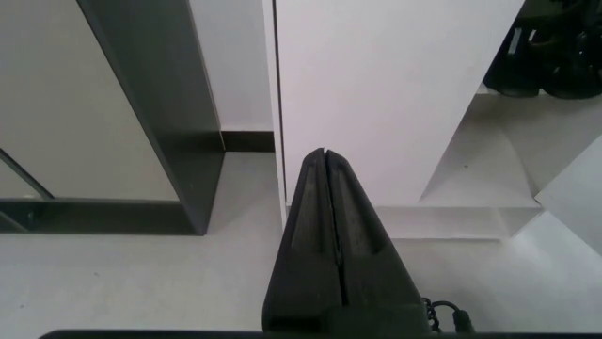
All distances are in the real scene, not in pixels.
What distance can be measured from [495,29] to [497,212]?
40.1 centimetres

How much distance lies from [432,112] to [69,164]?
46.8 cm

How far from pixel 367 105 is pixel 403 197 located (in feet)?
0.603

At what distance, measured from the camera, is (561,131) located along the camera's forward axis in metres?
0.417

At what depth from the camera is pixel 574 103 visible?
1.308 ft

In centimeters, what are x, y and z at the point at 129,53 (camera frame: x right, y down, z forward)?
(-17.5, -12.6, 31.6)

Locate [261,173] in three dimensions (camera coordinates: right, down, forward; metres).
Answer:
(-0.079, -0.002, 0.660)

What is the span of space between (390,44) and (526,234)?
50.0cm

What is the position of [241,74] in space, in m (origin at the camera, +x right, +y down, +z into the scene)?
(-0.103, -0.183, 0.561)

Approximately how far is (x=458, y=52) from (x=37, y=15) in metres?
0.379

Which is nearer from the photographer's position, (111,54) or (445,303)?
(111,54)

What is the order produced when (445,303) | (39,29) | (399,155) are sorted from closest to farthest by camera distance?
(39,29), (399,155), (445,303)

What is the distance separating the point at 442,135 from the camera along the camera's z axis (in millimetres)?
358

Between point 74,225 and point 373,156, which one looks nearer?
point 373,156

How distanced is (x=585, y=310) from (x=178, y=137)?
693 millimetres

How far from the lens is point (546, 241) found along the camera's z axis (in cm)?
55.4

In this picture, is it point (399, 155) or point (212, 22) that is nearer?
point (399, 155)

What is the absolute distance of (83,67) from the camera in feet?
0.986

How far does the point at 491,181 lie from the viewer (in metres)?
0.480

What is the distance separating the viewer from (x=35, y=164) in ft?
1.359

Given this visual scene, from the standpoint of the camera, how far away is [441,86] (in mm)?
309

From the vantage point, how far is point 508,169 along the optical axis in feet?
1.605

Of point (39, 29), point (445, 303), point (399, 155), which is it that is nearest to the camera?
point (39, 29)
